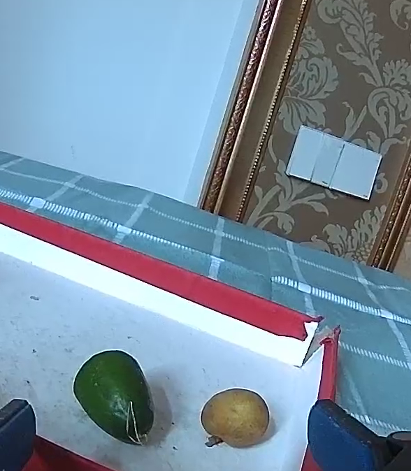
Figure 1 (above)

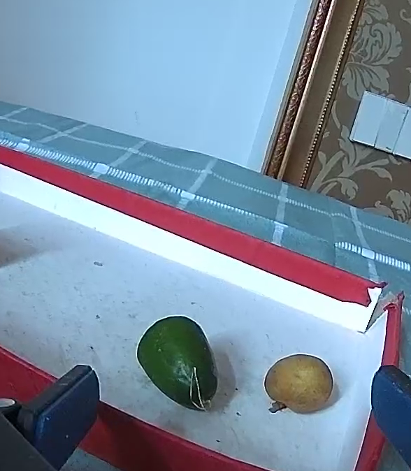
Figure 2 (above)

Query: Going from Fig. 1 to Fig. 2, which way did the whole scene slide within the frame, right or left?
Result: right
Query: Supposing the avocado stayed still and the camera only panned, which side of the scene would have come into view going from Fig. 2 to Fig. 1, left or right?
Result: right
